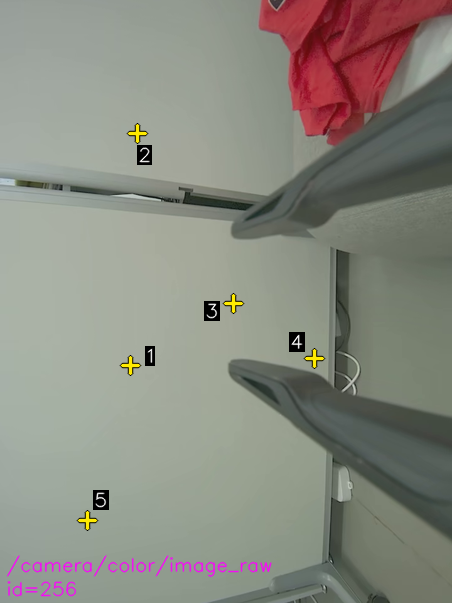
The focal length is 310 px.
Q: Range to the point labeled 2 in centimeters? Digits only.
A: 68.3
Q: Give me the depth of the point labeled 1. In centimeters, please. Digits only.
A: 69.3
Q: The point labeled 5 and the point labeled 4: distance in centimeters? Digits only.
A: 66.4
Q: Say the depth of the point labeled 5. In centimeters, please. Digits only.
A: 67.0
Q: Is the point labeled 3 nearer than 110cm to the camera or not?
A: Yep
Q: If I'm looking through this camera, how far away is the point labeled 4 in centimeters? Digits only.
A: 84.7
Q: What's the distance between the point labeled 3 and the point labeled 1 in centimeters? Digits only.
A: 28.0
